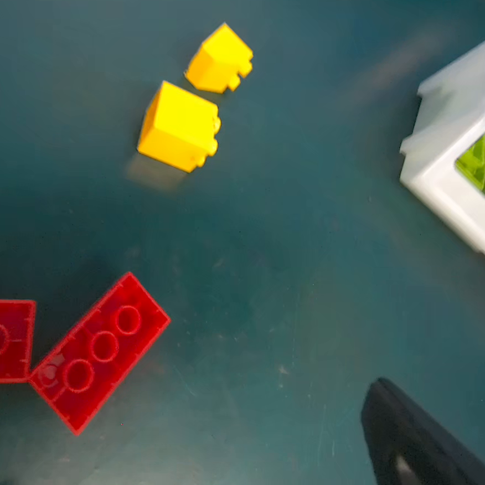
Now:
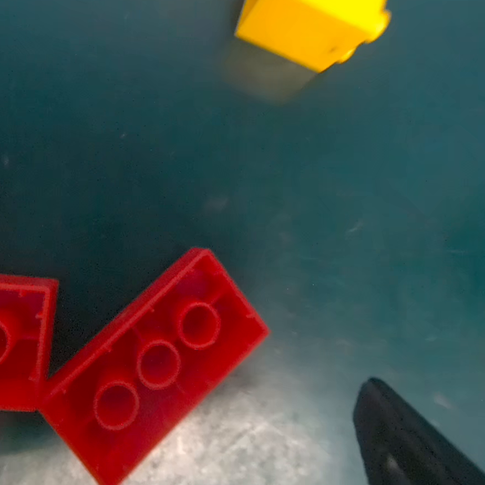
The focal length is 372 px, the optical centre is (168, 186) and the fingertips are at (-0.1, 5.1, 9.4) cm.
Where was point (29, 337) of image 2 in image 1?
[20, 335]
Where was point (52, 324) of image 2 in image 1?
[30, 331]
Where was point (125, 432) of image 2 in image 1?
[85, 393]
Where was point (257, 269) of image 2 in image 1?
[161, 292]
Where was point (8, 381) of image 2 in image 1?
[6, 364]
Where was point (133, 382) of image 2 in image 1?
[89, 359]
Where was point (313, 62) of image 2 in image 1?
[184, 166]
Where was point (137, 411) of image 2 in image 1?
[92, 378]
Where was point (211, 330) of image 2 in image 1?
[136, 322]
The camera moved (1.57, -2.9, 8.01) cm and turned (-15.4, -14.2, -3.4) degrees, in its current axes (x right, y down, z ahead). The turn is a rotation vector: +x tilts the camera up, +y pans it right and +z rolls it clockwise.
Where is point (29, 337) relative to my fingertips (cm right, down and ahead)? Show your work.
Match in image 1: (20, 335)
Lens distortion: small
With the camera's turn undone = (20, 335) rotated by (15.4, 14.2, 3.4) degrees = (120, 217)
Shift in y = 217 − 337 = -120 px
Pixels from centre = 217 − 186 = 31 px
Depth = (focal length × move down − pixels from centre × move ahead) ÷ shift = (372 × (-2.9) − 31 × 8.01) ÷ (-120) = (-1078.8 − 248.31) ÷ (-120) = -1327.11 ÷ (-120) = 11.1 cm
Right of the camera ≈ -4.1 cm
Down from the camera ≈ 4.2 cm
From the fingertips = (right, down, depth) − fingertips = (-4.1, 4.2, 11.1) − (-0.1, 5.1, 9.4) = (-4.0, -0.9, 1.7) cm
Would closing now pinch that exact spot? no
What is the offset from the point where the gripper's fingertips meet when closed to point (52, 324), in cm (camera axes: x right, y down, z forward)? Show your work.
Match in image 1: (30, 331)
Lens distortion: small
With the camera's turn undone = (30, 331) rotated by (15.4, 14.2, 3.4) degrees = (129, 214)
Shift in y = 214 − 324 = -110 px
Pixels from centre = 214 − 186 = 28 px
Depth = (focal length × move down − pixels from centre × move ahead) ÷ shift = (372 × (-2.9) − 28 × 8.01) ÷ (-110) = (-1078.8 − 224.28) ÷ (-110) = -1303.08 ÷ (-110) = 11.8 cm
Right of the camera ≈ -3.7 cm
Down from the camera ≈ 4.0 cm
From the fingertips = (right, down, depth) − fingertips = (-3.7, 4.0, 11.8) − (-0.1, 5.1, 9.4) = (-3.6, -1.1, 2.4) cm
Would closing now pinch that exact spot? no
